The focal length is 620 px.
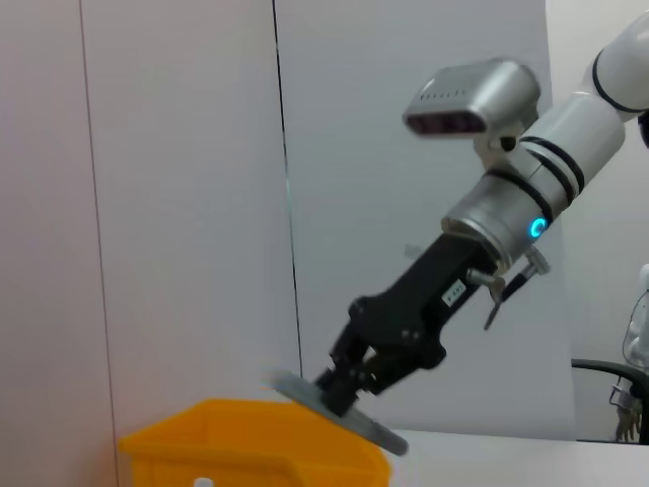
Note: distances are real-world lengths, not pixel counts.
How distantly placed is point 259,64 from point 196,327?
1.411 ft

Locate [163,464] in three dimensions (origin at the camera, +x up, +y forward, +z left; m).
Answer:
(-0.195, 0.555, 0.137)

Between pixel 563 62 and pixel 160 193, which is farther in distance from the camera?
pixel 563 62

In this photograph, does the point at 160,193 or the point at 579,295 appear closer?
the point at 160,193

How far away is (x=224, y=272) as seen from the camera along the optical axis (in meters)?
0.826

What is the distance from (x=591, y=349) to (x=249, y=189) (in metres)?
2.036

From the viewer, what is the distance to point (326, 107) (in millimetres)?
974

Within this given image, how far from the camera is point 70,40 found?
61.9 centimetres

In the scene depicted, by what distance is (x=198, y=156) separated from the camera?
0.794m

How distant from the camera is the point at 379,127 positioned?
94.2cm

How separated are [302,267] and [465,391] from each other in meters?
0.311

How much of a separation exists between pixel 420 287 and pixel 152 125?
43.2 cm

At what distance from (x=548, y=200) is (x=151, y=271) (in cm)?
43.9

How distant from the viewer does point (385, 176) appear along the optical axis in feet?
3.083

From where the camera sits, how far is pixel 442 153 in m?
0.909

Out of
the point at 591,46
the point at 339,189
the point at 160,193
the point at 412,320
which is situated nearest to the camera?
the point at 412,320

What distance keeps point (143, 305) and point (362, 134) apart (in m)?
0.445

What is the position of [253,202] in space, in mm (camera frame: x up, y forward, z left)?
(64, 905, 94)

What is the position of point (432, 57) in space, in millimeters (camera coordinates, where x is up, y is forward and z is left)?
(277, 913, -169)

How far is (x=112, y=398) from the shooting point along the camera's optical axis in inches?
24.80

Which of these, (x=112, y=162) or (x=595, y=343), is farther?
(x=595, y=343)

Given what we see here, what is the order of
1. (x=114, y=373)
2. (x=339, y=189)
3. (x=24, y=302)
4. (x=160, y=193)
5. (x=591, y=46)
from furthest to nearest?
(x=591, y=46) → (x=339, y=189) → (x=160, y=193) → (x=114, y=373) → (x=24, y=302)

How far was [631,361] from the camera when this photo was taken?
189.3 cm
